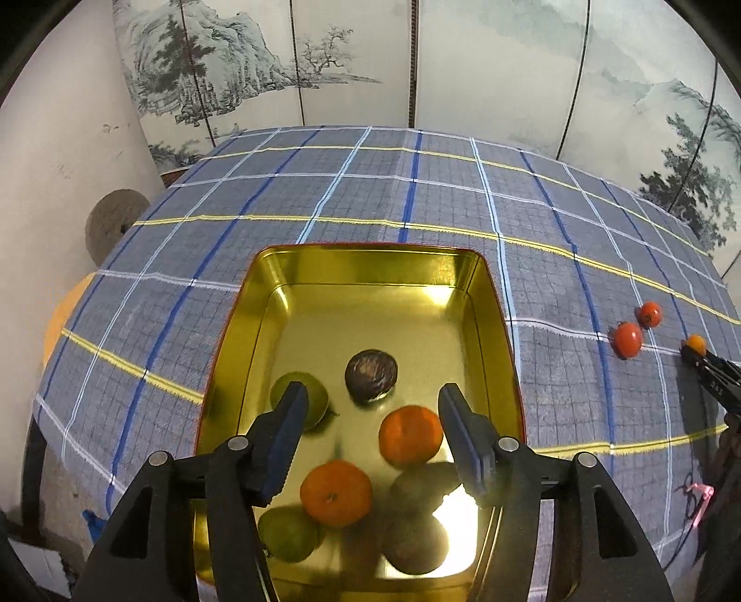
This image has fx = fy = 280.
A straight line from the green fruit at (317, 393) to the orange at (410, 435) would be 6.0 centimetres long.
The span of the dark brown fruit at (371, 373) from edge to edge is 3.5 centimetres.
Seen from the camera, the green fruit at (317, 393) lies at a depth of 16.4 centimetres.
